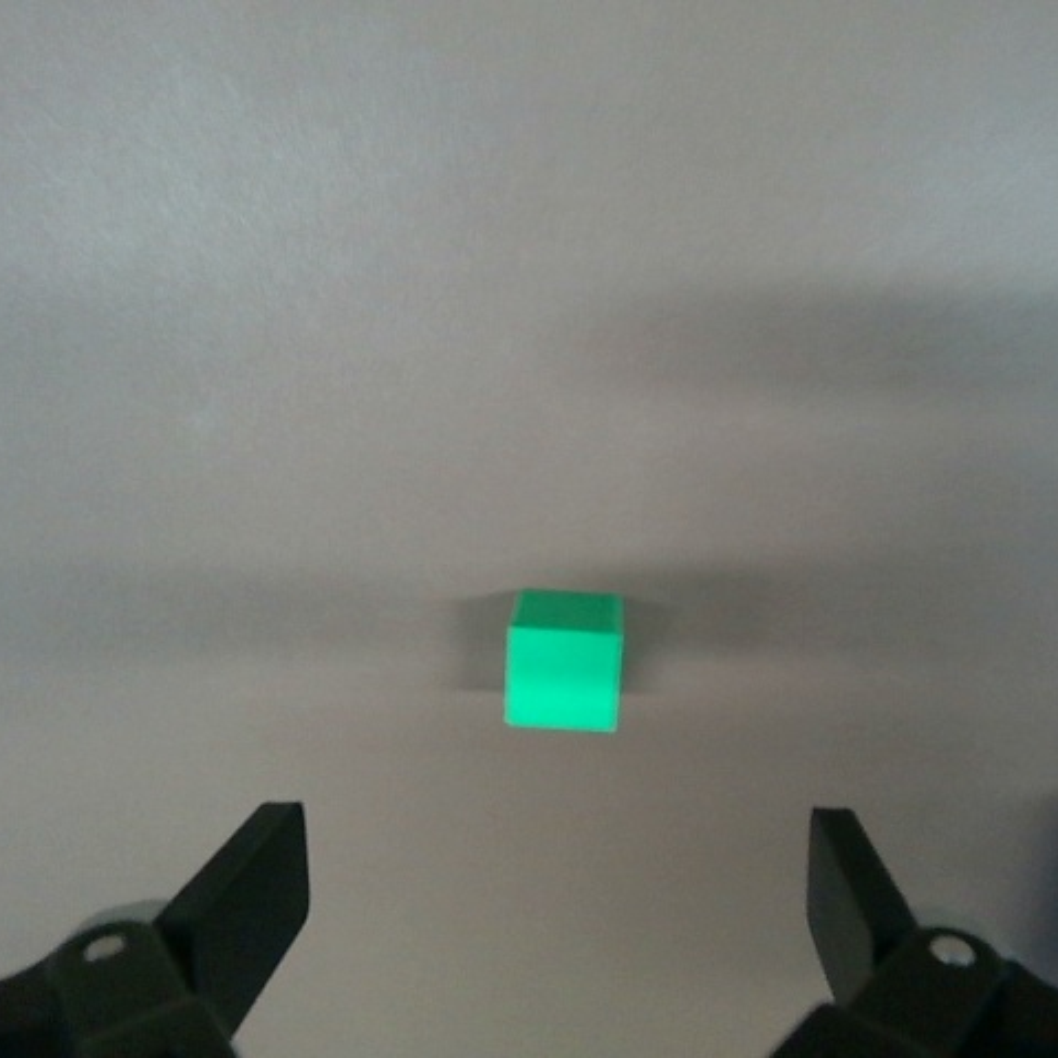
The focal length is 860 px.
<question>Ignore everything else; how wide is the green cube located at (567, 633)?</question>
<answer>Probably around 34 mm.</answer>
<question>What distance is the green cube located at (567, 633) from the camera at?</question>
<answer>Somewhere near 256 mm.</answer>
